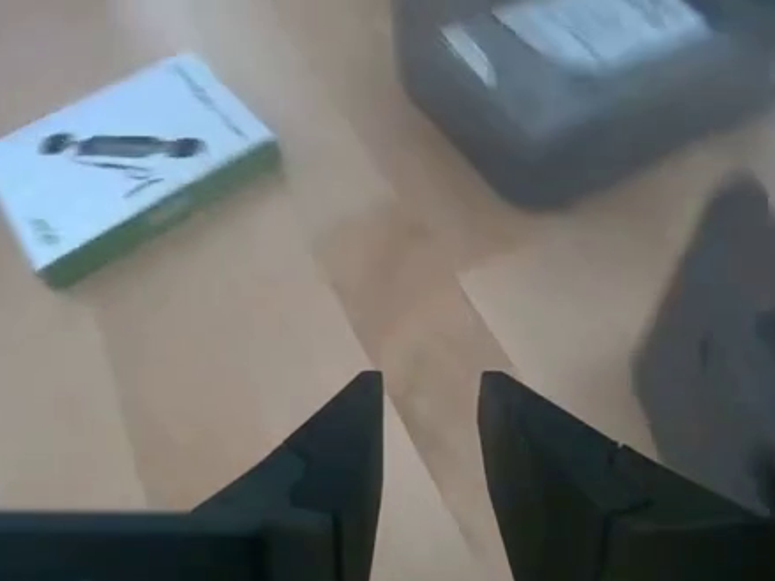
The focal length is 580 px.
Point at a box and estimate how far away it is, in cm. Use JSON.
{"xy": [105, 170], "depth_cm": 25.3}
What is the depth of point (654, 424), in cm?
20.4
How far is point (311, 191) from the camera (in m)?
0.27
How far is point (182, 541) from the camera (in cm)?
3.5
